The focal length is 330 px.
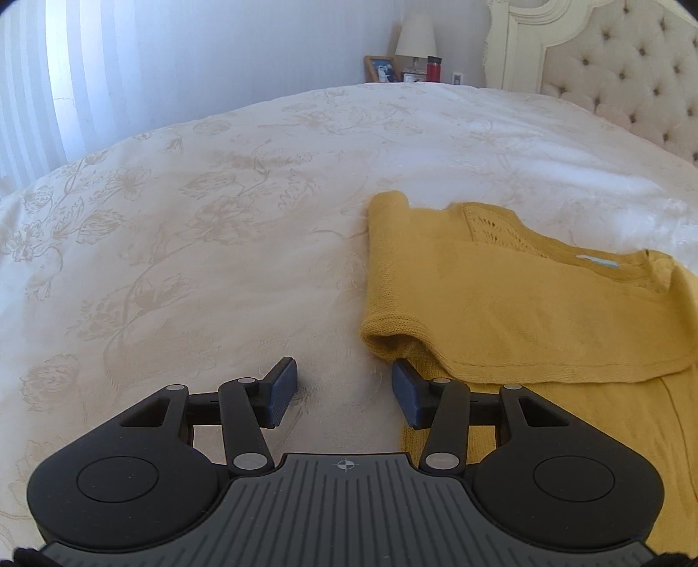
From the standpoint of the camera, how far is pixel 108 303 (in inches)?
7.42

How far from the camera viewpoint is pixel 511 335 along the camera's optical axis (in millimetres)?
174

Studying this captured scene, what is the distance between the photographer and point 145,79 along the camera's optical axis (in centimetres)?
78.9

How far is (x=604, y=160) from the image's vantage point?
43.4 cm

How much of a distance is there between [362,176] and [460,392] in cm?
25.9

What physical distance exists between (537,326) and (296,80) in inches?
55.83

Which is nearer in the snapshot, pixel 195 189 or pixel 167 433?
pixel 167 433

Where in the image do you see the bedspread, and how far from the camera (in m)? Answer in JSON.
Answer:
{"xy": [196, 261], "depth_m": 0.223}

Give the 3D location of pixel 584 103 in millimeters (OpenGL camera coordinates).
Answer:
(948, 739, -851)

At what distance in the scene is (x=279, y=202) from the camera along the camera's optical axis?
0.910 feet

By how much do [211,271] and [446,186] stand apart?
23.6 cm

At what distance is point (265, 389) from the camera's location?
0.335ft

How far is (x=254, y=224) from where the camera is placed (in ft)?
0.83

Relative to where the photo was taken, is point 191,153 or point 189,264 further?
point 191,153

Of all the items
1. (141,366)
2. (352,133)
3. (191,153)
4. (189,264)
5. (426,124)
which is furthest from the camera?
(426,124)

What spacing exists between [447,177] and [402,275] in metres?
0.19

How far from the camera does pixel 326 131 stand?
0.41m

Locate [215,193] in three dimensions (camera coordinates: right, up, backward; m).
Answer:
(-0.127, 0.095, -0.293)
